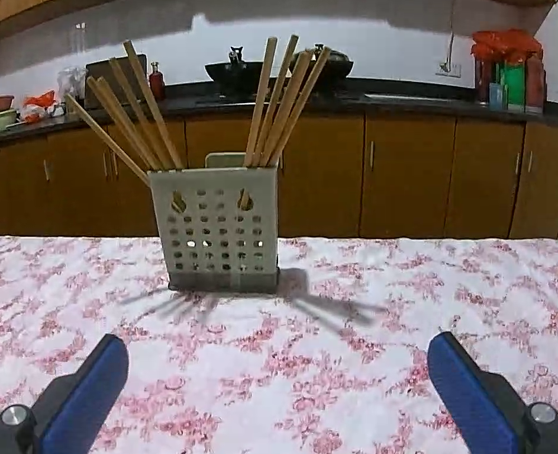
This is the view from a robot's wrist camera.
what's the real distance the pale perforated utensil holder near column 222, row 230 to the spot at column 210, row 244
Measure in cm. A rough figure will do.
2 centimeters
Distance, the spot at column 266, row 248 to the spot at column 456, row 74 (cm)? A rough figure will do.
202 centimeters
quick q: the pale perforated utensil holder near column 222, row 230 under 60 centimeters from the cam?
Yes
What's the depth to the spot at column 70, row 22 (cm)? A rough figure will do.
180 centimeters
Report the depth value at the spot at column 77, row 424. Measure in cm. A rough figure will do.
7 centimeters
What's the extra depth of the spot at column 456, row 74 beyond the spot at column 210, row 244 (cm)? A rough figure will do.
144 centimeters
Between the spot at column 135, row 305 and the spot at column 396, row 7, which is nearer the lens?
The spot at column 135, row 305
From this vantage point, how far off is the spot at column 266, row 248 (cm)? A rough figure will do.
39 centimeters
